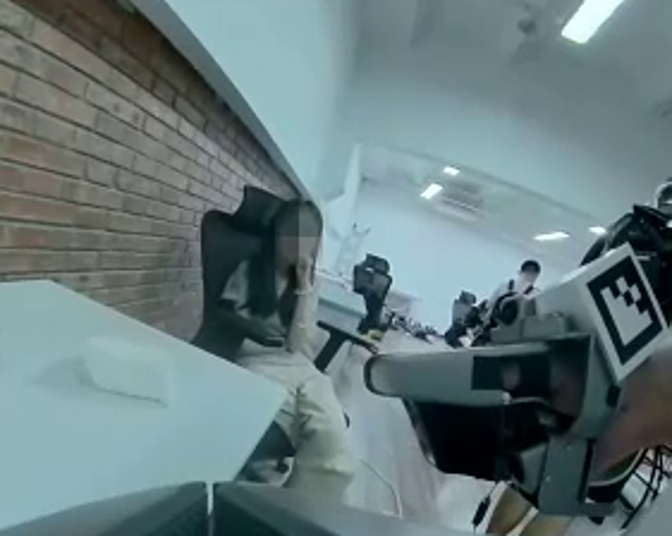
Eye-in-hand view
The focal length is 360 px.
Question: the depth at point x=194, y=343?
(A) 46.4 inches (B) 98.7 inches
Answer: (A) 46.4 inches

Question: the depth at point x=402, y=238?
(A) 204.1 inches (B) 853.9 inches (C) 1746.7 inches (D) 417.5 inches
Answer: (A) 204.1 inches

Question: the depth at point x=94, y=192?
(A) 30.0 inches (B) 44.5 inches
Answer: (A) 30.0 inches

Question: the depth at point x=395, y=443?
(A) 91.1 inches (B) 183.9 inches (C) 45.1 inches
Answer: (A) 91.1 inches

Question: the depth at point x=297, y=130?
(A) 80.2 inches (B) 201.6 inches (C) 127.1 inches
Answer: (A) 80.2 inches

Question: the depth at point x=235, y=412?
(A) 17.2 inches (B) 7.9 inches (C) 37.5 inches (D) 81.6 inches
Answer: (A) 17.2 inches

